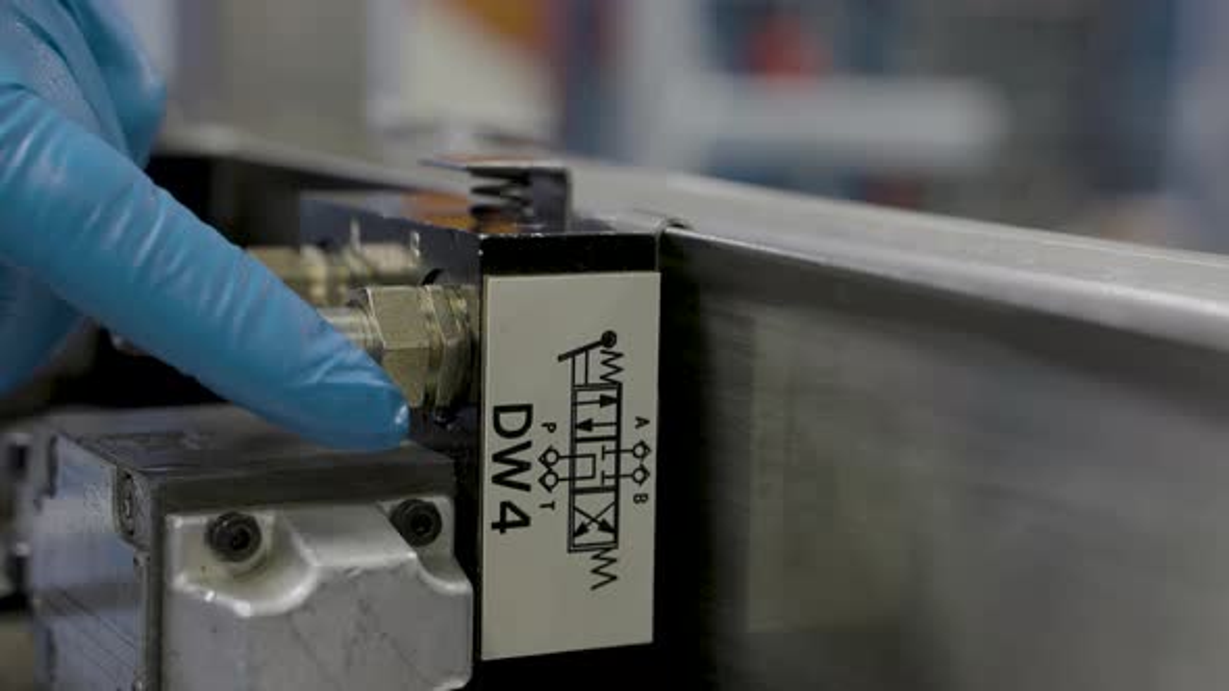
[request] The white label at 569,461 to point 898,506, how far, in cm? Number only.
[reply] 6.0
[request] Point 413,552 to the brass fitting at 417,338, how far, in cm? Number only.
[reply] 3.9
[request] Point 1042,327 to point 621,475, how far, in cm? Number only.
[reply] 9.1
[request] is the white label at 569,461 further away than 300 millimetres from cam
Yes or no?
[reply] yes
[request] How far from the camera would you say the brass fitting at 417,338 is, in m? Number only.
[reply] 0.474
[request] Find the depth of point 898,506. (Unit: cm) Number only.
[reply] 44.5
